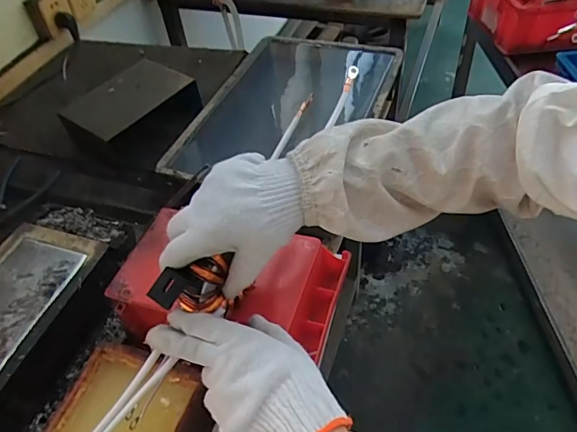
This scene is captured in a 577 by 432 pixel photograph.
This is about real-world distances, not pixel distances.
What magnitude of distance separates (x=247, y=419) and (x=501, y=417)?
45.92 inches

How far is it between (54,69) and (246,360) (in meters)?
1.021

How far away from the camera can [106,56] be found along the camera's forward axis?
3.790 ft

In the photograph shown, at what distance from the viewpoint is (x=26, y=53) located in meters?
1.118

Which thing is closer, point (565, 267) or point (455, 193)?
point (455, 193)

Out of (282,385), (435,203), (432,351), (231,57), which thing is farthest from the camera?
(432,351)

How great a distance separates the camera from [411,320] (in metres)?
1.434

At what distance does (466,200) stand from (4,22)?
111.7 cm

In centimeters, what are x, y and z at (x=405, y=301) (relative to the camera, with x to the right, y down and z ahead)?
(37.5, 27.4, 147.9)

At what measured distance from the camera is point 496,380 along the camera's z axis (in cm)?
131.1

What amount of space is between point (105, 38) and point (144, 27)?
177 millimetres

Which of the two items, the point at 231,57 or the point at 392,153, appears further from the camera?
the point at 231,57

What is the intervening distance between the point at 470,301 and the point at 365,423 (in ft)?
1.697

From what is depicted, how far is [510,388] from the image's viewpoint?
51.10 inches

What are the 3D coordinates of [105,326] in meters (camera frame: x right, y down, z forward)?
(-0.234, 0.141, 0.591)

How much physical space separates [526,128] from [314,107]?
0.767 metres

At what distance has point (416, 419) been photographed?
127.2 centimetres

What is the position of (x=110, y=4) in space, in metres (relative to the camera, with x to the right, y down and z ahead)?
(-0.507, -0.604, 1.321)

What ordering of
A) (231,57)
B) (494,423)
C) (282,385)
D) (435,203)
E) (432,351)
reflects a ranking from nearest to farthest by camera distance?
1. (282,385)
2. (435,203)
3. (231,57)
4. (494,423)
5. (432,351)

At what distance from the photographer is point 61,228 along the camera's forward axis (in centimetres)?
60.9

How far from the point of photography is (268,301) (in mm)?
473

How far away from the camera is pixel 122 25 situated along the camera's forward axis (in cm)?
135.4

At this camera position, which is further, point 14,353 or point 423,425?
point 423,425
